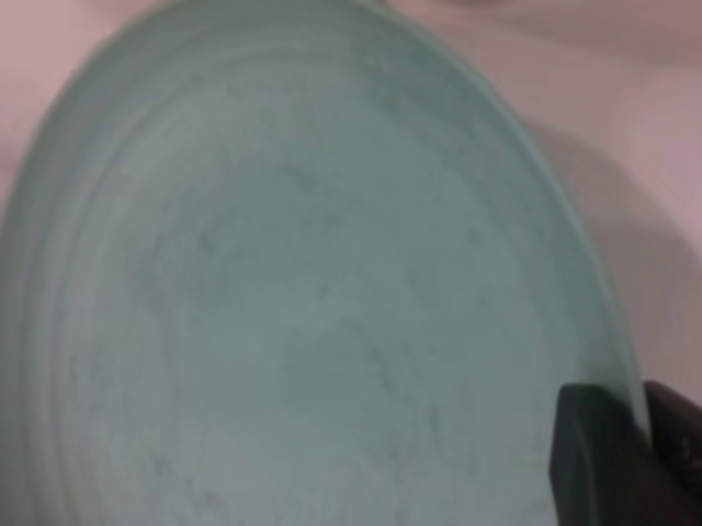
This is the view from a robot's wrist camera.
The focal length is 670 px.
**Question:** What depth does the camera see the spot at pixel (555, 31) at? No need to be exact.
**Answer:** 24 cm.

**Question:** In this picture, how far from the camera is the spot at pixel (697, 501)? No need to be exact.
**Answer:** 9 cm.

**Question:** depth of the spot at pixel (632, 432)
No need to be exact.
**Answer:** 10 cm.

